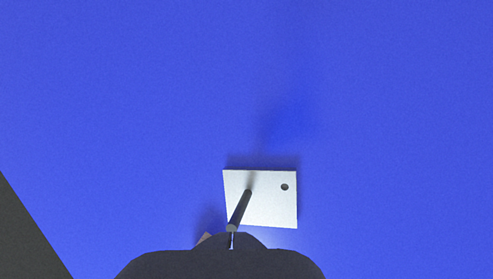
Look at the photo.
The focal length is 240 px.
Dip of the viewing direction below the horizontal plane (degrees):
69
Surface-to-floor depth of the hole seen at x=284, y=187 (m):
0.007
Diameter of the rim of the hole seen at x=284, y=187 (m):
0.008
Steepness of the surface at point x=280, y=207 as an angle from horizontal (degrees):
0
